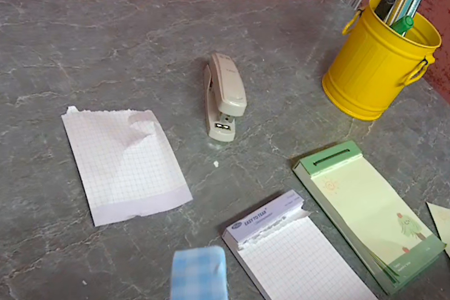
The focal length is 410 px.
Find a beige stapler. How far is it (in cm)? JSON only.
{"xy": [220, 73], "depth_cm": 44.0}
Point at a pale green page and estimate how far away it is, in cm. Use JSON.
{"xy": [378, 214], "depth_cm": 41.9}
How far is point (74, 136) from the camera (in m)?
0.378
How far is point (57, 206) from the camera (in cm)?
33.1
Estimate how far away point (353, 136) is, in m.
0.515
